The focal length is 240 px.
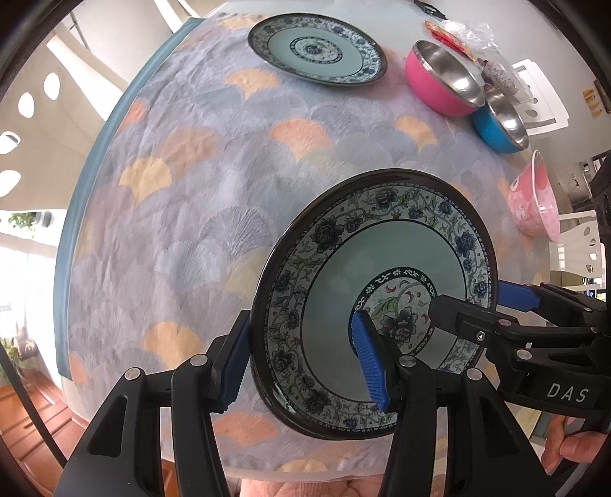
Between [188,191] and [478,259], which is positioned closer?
[478,259]

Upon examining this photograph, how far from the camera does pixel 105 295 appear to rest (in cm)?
18.1

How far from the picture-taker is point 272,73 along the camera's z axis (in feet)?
0.736

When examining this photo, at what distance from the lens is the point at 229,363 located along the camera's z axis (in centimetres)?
7.8

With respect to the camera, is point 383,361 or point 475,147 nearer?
point 383,361

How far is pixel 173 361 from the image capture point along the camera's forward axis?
19.7 centimetres

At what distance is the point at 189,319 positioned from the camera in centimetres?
20.3

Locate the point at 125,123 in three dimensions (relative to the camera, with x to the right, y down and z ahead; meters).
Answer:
(-0.205, -0.155, 0.183)

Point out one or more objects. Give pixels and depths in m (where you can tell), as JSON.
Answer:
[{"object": "dark-rimmed floral plate", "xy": [382, 248], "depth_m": 0.136}, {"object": "pink steel bowl", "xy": [442, 77]}, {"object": "pink patterned bowl", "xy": [535, 198]}, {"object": "blue steel bowl", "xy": [499, 122]}]

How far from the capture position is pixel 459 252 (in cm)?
14.5

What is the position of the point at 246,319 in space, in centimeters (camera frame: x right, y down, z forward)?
(-2.7, 3.0, 11.0)

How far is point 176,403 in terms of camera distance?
0.174ft

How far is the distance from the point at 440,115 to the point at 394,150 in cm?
14.3

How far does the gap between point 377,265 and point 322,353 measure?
0.063 metres

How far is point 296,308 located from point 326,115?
22.2 centimetres

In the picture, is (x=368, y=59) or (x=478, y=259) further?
(x=368, y=59)

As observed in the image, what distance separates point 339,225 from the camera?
0.127m

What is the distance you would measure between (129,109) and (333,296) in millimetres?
304
